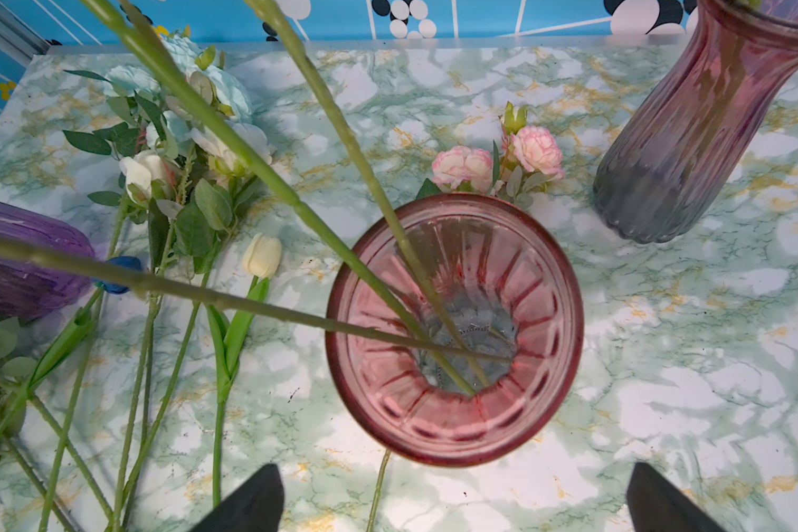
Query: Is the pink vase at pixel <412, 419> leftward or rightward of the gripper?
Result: Left.
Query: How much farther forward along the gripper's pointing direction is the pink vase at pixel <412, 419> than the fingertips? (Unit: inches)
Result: 1.4 in.
